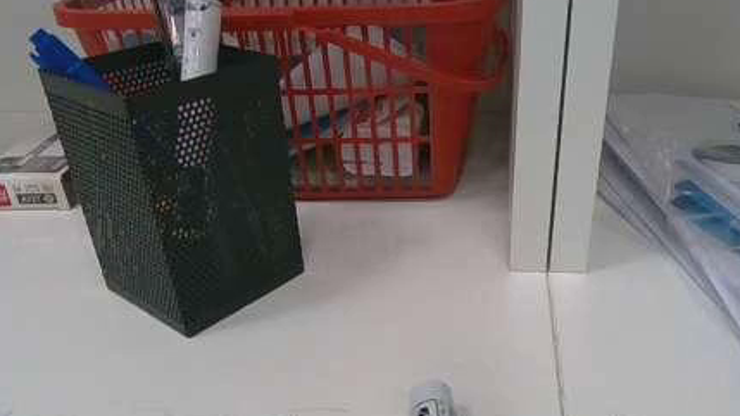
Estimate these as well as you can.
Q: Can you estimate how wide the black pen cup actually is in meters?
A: ~0.097 m
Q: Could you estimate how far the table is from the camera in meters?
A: ~0.263 m
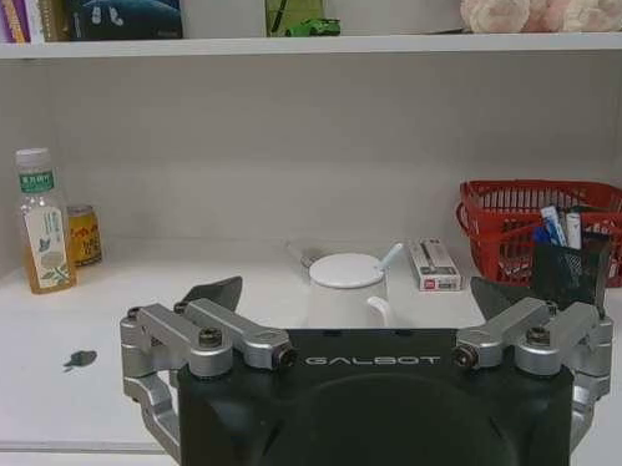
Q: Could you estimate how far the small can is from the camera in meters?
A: ~0.766 m
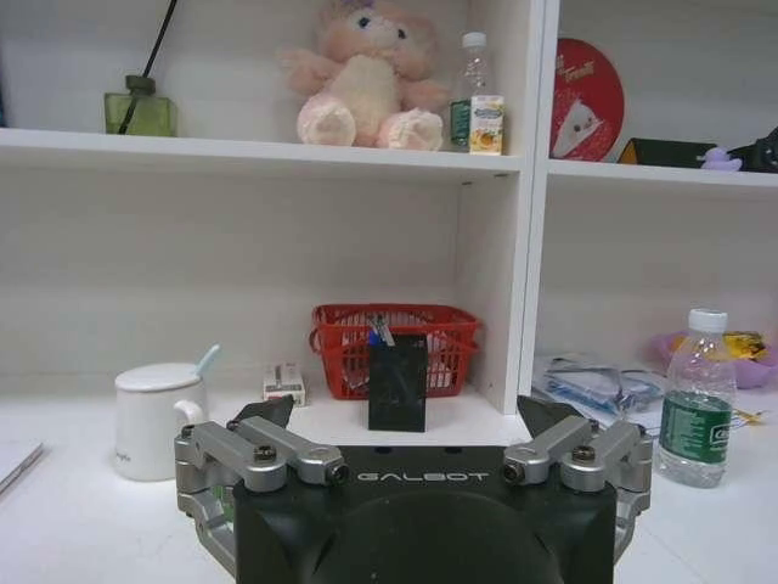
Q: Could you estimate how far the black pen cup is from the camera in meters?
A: ~0.577 m
